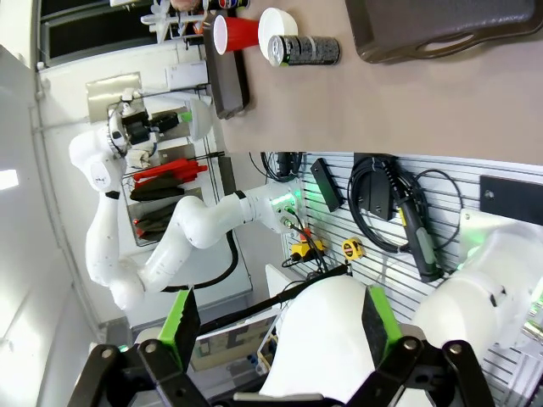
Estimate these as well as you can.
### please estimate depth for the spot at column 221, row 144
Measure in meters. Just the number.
4.47

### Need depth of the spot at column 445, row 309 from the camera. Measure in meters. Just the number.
0.30

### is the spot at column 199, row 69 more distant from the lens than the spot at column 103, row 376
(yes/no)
yes

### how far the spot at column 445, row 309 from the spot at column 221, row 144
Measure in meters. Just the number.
4.42

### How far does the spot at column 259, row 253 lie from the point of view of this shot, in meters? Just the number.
4.18

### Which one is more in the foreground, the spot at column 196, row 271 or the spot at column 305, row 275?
spot at column 305, row 275

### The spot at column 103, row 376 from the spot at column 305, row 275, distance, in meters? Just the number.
1.01

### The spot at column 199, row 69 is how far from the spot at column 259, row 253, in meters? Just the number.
2.80

